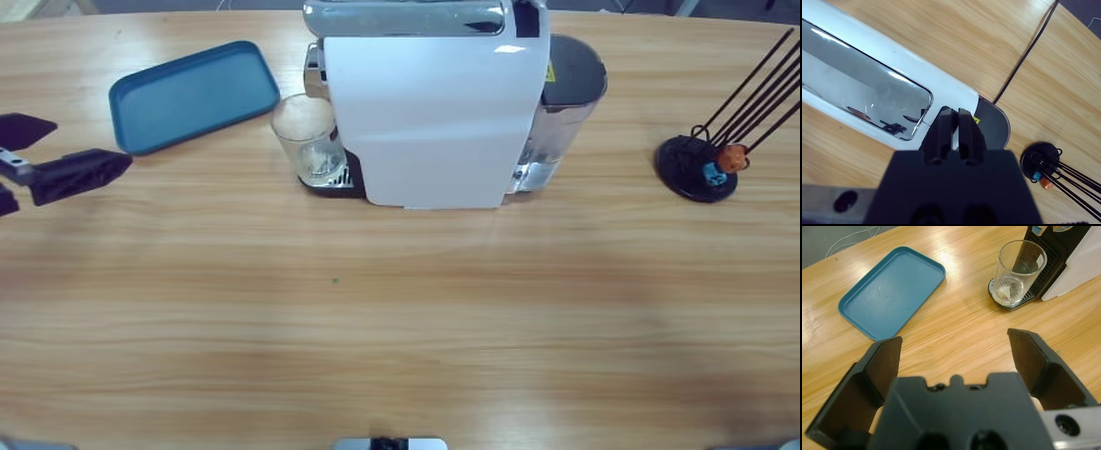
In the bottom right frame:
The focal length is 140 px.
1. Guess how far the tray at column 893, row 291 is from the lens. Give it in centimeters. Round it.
33
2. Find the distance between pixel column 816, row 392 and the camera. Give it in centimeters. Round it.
27
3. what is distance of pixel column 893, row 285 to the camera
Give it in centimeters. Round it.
34
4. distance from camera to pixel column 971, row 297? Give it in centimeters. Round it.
32
